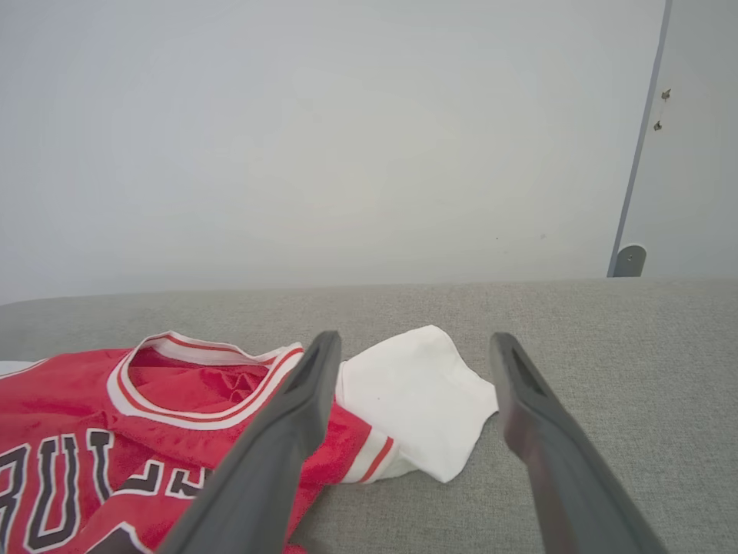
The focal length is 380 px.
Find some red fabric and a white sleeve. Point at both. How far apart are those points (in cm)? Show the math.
Red fabric: pixel (40, 406), depth: about 24.4 cm
White sleeve: pixel (409, 387), depth: about 26.2 cm
Offset in the image plane: about 24.6 cm
Depth offset = 26.2 - 24.4 = 1.8 cm
Total distance = sqrt(offset in the image plane^2 + depth offset^2) = sqrt(24.6^2 + 1.8^2) = 24.7 cm
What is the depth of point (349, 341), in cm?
33.5
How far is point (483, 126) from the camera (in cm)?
47.3
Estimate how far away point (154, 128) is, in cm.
51.9
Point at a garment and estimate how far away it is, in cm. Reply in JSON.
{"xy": [84, 437], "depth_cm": 21.8}
